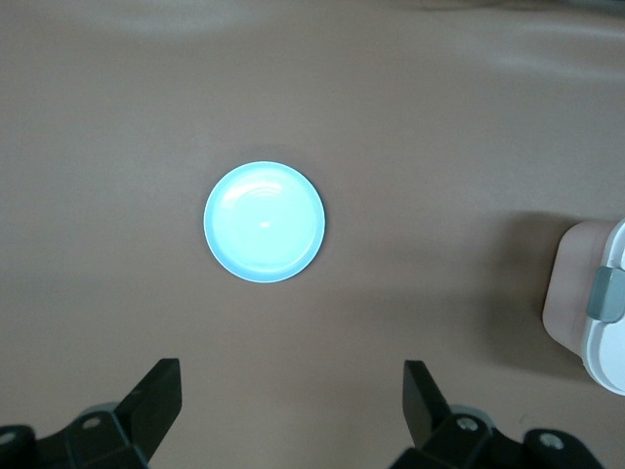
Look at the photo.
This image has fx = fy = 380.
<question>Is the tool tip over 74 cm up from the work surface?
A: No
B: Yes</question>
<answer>A</answer>
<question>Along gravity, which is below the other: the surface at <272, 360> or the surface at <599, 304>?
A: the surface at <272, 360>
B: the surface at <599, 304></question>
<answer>A</answer>
